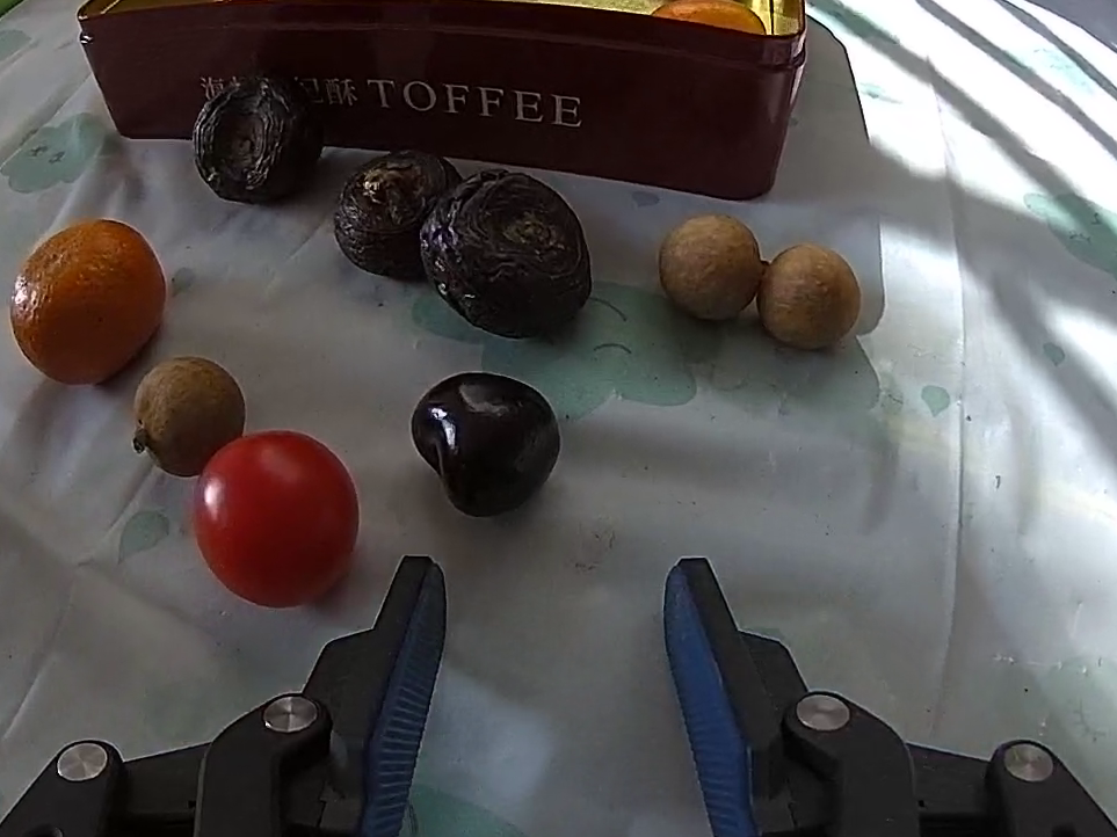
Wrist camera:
the small dark fruit located at <483, 431> span across:
2.4 centimetres
